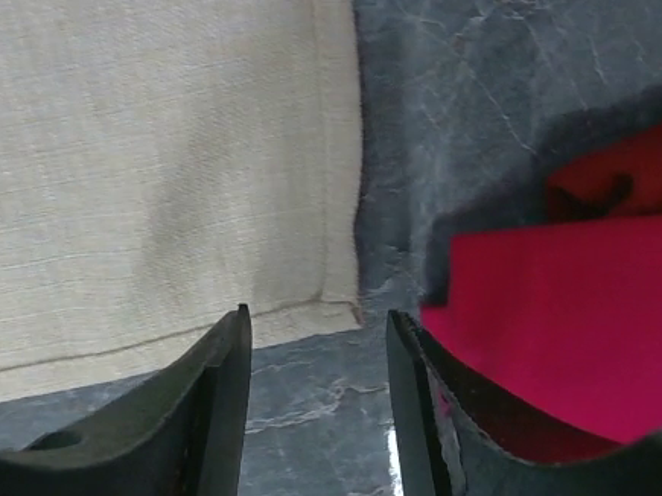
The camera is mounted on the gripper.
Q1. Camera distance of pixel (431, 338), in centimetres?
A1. 12.3

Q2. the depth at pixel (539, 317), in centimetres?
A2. 13.9

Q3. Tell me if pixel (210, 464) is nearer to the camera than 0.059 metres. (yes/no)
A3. no

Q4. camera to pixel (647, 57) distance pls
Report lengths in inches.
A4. 5.7

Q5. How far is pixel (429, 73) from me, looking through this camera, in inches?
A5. 5.7

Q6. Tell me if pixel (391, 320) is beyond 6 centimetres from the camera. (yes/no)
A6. yes

